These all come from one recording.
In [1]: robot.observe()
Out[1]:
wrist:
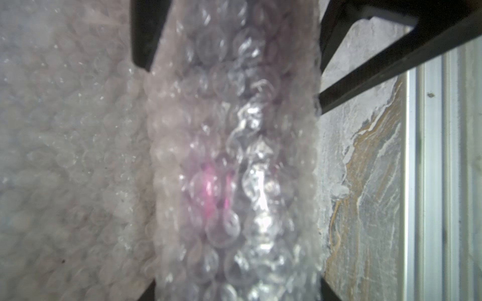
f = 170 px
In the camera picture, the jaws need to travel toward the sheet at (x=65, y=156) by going up.
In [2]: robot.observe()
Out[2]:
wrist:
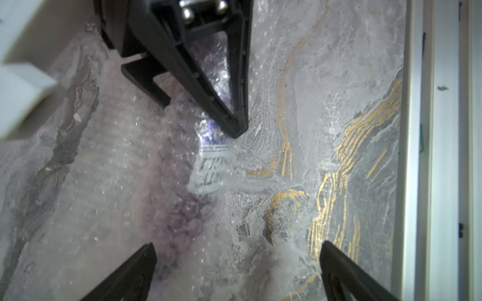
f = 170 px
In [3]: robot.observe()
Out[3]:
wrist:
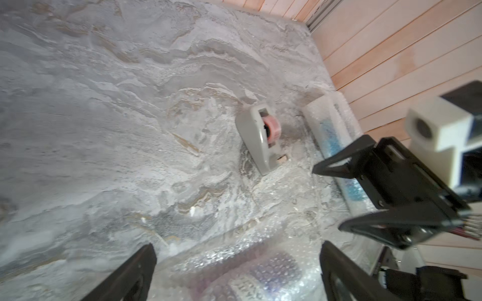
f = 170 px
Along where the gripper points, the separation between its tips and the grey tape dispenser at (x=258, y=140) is 21 cm.
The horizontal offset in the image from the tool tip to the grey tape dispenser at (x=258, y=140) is 4 cm right.
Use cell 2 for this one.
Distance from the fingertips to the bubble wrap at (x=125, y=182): 14 cm.
